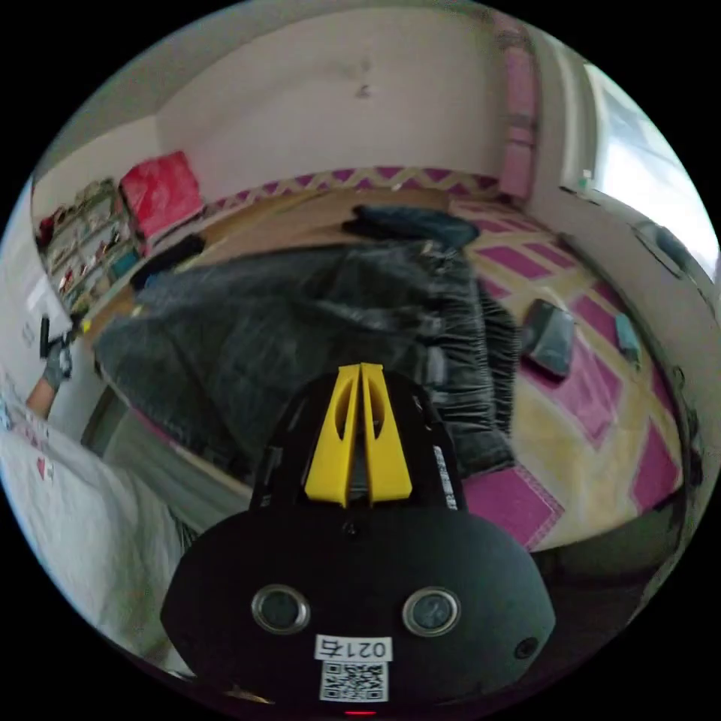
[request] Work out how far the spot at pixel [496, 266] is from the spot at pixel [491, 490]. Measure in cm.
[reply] About 59.6 cm
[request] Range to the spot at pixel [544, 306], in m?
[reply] About 0.379 m
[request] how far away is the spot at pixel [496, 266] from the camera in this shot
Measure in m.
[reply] About 0.520 m
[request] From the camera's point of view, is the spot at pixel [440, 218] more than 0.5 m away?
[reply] Yes
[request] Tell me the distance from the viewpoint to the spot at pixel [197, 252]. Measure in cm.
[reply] About 79.1 cm
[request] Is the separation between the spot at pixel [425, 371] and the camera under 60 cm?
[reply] Yes
